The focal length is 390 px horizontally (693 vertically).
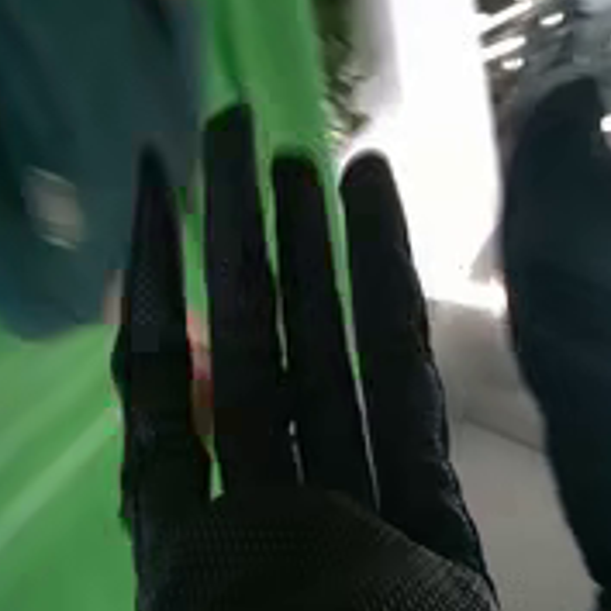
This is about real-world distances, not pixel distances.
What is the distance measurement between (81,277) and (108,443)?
57.7 centimetres

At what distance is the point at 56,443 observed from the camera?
46.89 inches

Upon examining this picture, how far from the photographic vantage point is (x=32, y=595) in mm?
1174

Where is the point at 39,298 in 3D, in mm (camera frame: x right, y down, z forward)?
(-543, -8, 783)

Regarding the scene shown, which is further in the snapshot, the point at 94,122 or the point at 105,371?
the point at 105,371

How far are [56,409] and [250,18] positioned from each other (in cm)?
96.5

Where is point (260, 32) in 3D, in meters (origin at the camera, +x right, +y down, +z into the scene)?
(-0.165, -0.562, 1.413)

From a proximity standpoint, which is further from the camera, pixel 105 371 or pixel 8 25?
pixel 105 371

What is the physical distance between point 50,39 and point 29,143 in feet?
0.367

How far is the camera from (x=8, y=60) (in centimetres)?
64.8

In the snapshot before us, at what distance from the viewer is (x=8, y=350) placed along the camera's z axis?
3.600 feet

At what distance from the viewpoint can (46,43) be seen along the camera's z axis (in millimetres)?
665

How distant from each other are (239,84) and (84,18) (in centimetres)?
72.4

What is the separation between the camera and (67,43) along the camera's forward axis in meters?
0.683

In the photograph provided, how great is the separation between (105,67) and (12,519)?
2.884ft

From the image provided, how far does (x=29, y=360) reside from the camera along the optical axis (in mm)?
1129

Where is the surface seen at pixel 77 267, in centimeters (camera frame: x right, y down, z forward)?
(-47.4, -4.5, 79.9)

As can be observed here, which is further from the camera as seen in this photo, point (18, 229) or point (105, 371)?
point (105, 371)

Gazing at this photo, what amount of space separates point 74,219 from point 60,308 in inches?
5.02

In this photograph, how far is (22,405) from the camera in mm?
1131

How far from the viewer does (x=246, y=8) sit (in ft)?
4.502
